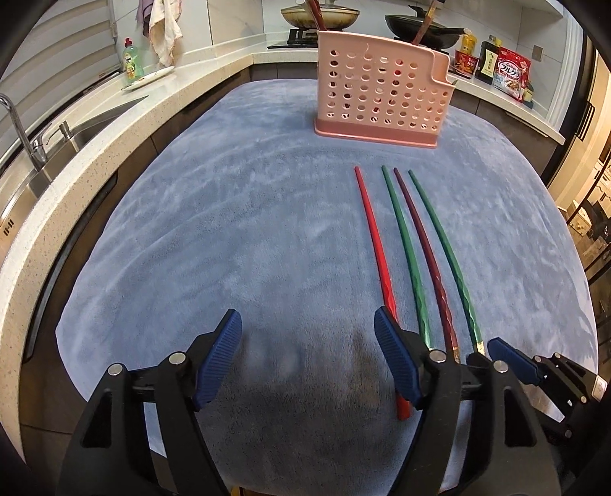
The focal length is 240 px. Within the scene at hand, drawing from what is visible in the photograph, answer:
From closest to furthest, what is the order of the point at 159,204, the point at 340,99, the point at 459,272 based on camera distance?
the point at 459,272, the point at 159,204, the point at 340,99

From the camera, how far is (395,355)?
3.49 inches

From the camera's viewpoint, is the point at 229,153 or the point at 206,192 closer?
the point at 206,192

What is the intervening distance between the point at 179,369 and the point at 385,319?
0.304 feet

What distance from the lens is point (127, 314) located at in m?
0.148

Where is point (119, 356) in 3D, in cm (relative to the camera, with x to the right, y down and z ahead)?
(-14.9, 8.7, 12.8)

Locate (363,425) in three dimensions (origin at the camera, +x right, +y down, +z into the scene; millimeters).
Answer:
(36, 111, 113)

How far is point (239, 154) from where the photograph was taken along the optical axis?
26.2 cm

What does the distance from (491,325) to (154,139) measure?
52.3 cm

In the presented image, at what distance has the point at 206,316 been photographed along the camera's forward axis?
15.3cm

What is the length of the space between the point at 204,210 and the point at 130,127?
0.222m

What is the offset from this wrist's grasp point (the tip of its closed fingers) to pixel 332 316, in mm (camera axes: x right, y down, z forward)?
(18, 12, 25)

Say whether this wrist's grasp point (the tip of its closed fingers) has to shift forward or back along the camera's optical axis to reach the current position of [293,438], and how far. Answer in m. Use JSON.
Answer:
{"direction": "back", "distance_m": 0.022}

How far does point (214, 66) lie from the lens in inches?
17.75

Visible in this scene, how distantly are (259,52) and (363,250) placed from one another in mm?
770

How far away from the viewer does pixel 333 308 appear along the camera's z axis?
0.159 metres

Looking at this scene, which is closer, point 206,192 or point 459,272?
point 459,272

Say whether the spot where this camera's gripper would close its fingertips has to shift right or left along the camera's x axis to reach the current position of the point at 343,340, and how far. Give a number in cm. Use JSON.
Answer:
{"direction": "right", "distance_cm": 2.5}

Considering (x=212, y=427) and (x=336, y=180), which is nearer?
(x=212, y=427)

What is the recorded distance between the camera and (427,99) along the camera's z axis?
0.747 feet

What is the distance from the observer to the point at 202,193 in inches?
8.76

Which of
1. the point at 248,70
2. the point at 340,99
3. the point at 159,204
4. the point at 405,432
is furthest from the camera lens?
the point at 248,70

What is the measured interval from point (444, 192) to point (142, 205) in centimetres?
34.7

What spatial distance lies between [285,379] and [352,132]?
0.290 m

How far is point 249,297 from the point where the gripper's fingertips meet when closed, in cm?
5.1

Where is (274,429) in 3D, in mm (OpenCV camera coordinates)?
(-20, 112, 112)

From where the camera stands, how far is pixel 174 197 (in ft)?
0.726
